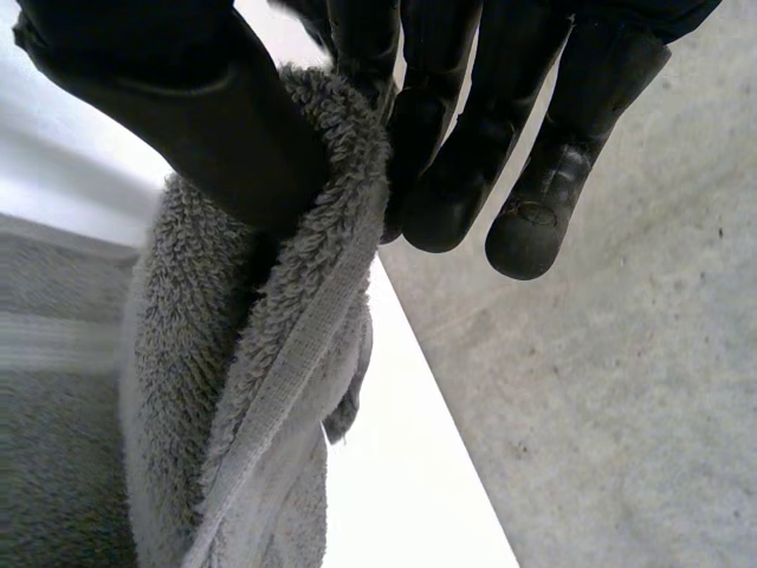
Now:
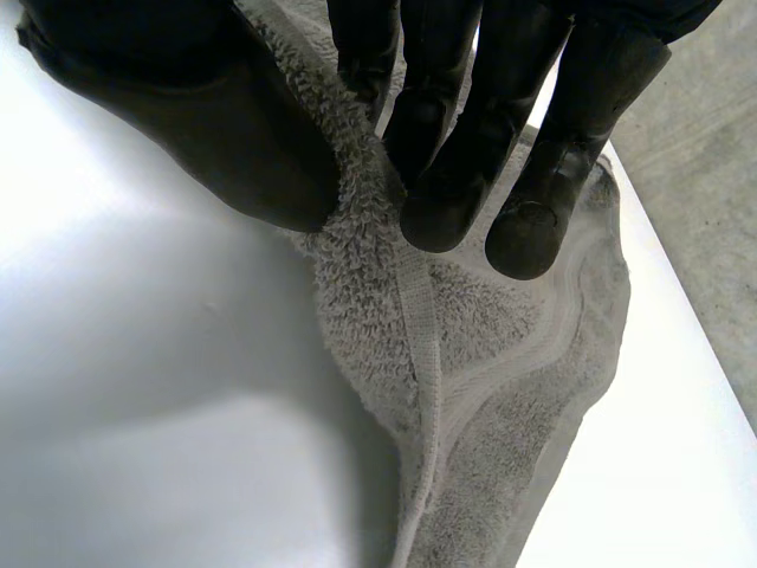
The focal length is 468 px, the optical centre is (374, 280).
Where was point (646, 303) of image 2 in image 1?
[426, 467]
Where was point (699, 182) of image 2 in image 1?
[470, 353]
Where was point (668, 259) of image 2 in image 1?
[453, 419]
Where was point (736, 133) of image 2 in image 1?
[491, 316]
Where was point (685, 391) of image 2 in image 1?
[460, 551]
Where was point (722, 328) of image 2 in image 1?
[496, 482]
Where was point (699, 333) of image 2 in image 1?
[478, 487]
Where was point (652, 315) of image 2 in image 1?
[432, 478]
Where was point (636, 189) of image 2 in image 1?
[425, 353]
